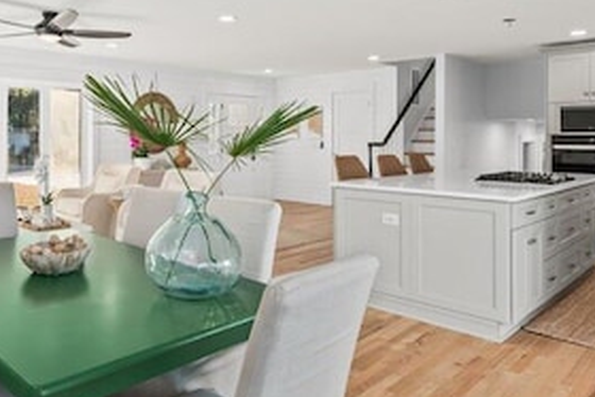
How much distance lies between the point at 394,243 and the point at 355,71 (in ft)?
18.0

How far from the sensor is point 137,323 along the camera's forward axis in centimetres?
145

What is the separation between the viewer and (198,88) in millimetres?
8491

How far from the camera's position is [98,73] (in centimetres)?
679

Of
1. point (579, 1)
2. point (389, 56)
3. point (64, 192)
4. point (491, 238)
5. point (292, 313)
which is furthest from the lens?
point (389, 56)

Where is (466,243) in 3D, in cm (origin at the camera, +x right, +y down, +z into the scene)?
(98, 24, 363)

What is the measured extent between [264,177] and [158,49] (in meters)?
3.83

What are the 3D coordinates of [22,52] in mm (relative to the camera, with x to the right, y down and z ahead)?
(-3385, -1788, 5918)

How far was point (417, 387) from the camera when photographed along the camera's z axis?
2.92m

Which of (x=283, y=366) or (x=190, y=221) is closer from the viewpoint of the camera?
(x=283, y=366)

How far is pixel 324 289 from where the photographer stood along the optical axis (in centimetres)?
109

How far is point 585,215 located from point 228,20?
3.39m

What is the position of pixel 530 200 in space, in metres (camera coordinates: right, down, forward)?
(1.39, -0.02, 3.72)

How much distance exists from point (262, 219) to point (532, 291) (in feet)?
7.77

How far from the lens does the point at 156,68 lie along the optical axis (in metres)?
7.75

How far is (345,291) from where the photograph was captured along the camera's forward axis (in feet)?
3.80

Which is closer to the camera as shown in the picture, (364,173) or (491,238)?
(491,238)

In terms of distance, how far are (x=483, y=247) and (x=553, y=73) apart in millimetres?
4160

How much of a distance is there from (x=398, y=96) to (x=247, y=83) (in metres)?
2.53

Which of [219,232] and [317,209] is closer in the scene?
[219,232]

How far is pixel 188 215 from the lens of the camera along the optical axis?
5.65ft

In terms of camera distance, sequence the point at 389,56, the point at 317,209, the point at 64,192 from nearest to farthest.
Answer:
the point at 64,192 < the point at 389,56 < the point at 317,209

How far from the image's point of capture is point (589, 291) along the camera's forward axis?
4786 mm
